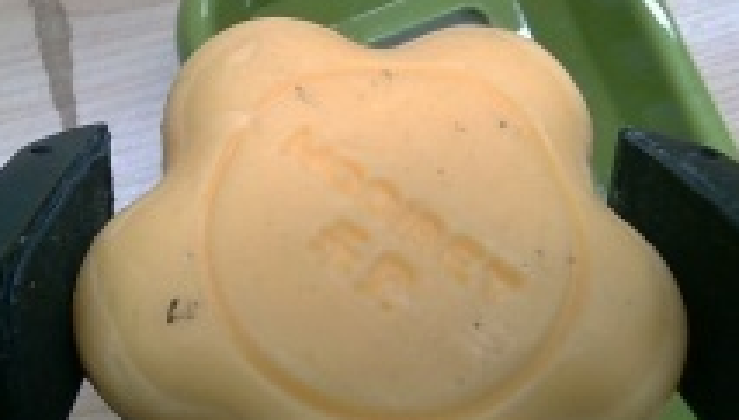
Estimate the distance between the camera and the point at <244, 227>. Give it in centimeters. Digits only. Answer: 7.0
I want to know how far the point at <244, 227> is from the point at <657, 98>. Give it in centimeters. Digits only. Answer: 11.1
Does the point at <657, 98> appear closer to the camera than the point at <334, 147> in this picture? Answer: no
Of the two, the point at <338, 26> and the point at <567, 369>, which is closest to the camera? Answer: point at <567, 369>
Estimate the camera's range to the point at <43, 189>. Give it in centimeters. Digits only. Answer: 7.8
Range to the point at <428, 345> in centimeters? Digits only. Answer: 7.0
how far between the point at <43, 189> and the point at <338, 26>
Give it in centimeters. Digits only. Answer: 10.2
